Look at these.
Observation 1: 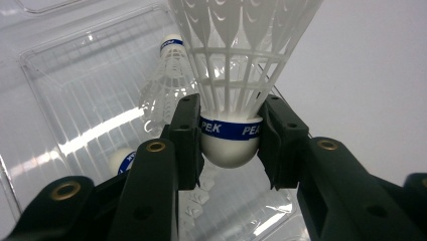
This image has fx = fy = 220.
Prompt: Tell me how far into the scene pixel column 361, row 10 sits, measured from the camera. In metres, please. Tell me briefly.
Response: Estimated at 0.283 m.

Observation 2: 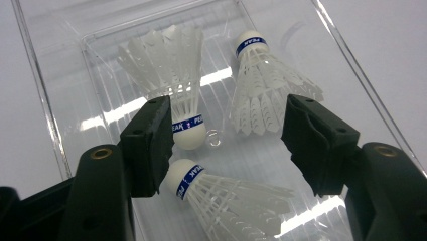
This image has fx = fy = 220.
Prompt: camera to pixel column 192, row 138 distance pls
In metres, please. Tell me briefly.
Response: 0.149 m, roughly.

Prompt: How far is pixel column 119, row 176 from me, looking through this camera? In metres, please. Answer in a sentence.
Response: I'd say 0.063 m.

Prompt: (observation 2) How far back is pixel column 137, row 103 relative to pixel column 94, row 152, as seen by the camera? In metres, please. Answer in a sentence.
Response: I'd say 0.107 m.

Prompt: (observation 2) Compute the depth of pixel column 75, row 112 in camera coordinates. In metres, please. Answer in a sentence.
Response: The depth is 0.175 m.

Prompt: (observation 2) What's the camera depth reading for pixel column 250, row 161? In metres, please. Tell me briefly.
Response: 0.175 m.

